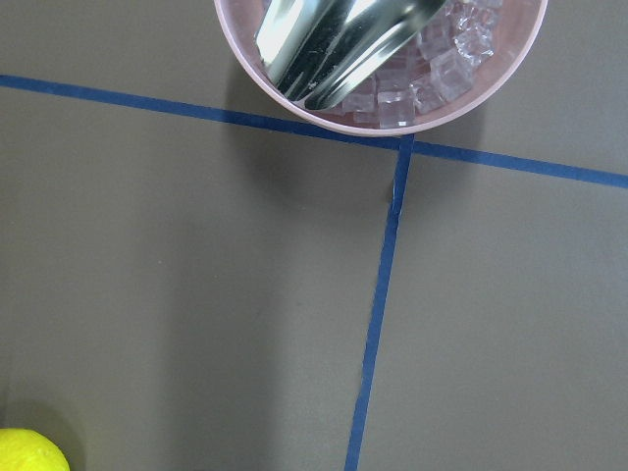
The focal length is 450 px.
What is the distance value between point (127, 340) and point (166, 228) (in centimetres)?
9.7

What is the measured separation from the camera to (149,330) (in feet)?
1.205

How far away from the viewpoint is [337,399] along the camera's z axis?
365 millimetres

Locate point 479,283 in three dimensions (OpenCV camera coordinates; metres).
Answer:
(0.131, 0.039, 0.362)

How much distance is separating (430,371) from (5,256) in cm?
35.7

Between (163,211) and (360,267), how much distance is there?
16.5cm

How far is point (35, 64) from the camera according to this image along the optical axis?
0.367 m

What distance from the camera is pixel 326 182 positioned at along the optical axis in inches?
14.31

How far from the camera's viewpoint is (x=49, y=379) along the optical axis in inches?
14.52

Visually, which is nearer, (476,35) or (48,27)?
(476,35)

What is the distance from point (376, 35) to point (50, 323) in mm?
332

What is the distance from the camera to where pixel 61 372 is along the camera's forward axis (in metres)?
0.369

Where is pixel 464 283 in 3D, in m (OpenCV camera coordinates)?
(0.119, 0.039, 0.362)

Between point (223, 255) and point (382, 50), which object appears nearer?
point (382, 50)

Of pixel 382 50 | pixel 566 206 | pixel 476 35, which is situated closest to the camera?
pixel 382 50

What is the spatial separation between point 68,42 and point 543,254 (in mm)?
418

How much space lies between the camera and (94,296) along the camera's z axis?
1.206ft

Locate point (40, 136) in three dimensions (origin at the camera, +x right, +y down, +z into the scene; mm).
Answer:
(-223, -79, 367)

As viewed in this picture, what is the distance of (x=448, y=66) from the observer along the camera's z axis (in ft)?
1.019

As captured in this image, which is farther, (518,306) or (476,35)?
(518,306)

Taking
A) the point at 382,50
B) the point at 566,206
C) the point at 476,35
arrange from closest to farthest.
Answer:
1. the point at 382,50
2. the point at 476,35
3. the point at 566,206

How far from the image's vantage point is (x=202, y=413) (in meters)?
0.367

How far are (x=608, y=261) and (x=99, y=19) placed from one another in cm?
45.3
